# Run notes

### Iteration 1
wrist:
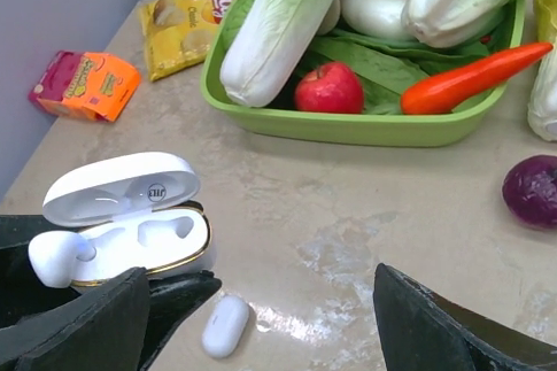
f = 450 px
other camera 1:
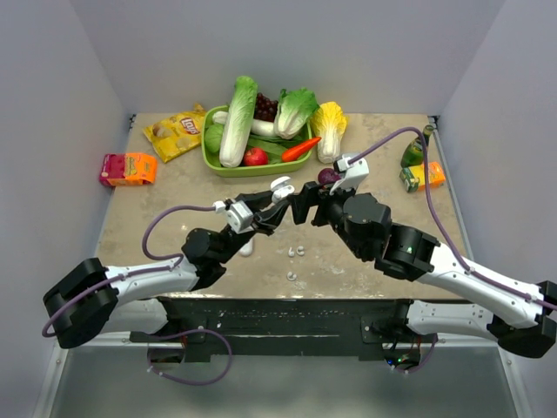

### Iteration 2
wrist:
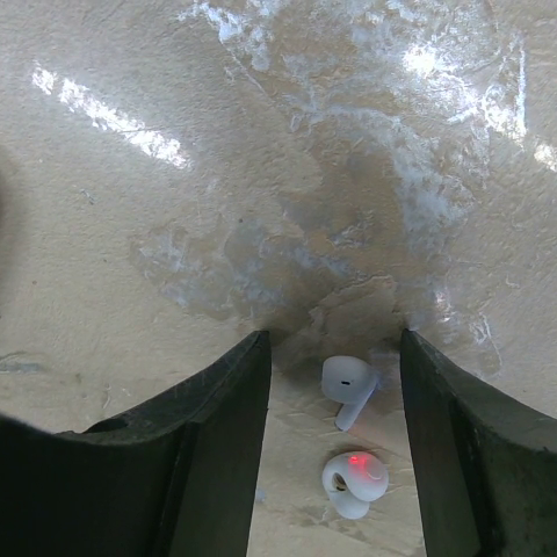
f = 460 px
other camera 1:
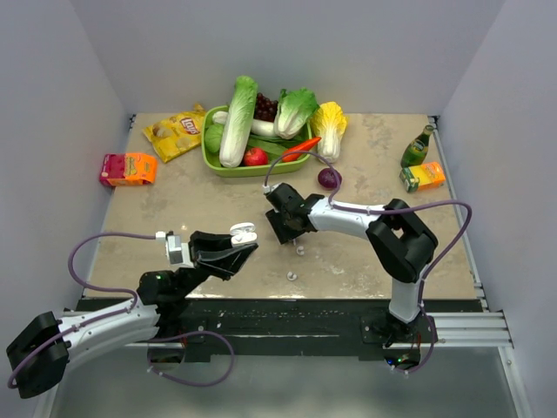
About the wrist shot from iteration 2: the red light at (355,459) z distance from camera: 165 mm
